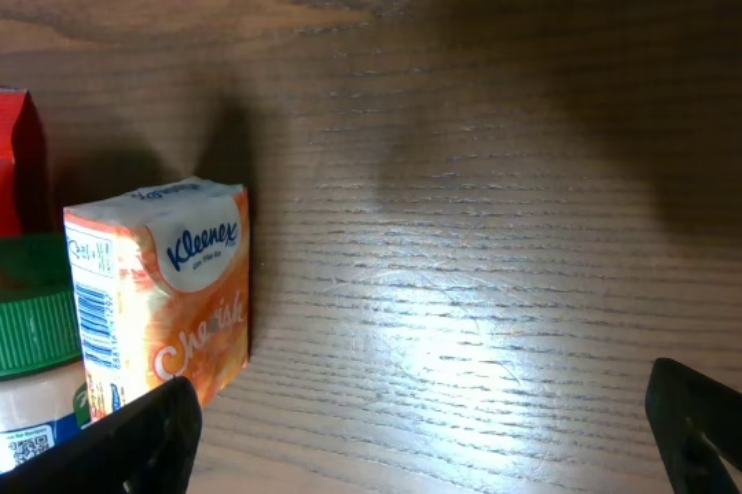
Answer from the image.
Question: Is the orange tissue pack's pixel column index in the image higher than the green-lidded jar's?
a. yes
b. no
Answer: a.

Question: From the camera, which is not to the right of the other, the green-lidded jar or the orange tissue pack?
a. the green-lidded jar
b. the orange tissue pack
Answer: a.

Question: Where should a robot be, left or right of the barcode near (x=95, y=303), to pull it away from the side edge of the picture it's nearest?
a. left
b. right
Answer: b.

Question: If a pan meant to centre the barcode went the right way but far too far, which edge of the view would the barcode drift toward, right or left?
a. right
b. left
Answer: a.

